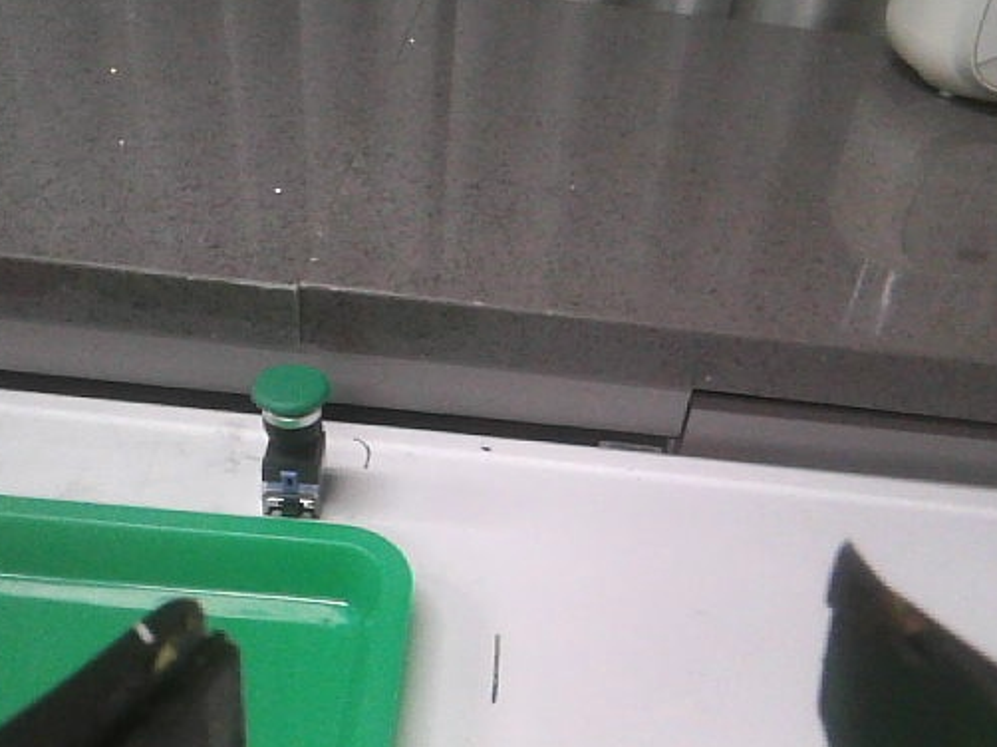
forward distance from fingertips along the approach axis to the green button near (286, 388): 35.3 centimeters
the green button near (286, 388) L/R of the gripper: Left
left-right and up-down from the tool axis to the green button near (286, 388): Left by 11.3 centimeters, then down by 9.5 centimeters
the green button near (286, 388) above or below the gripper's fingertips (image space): Above
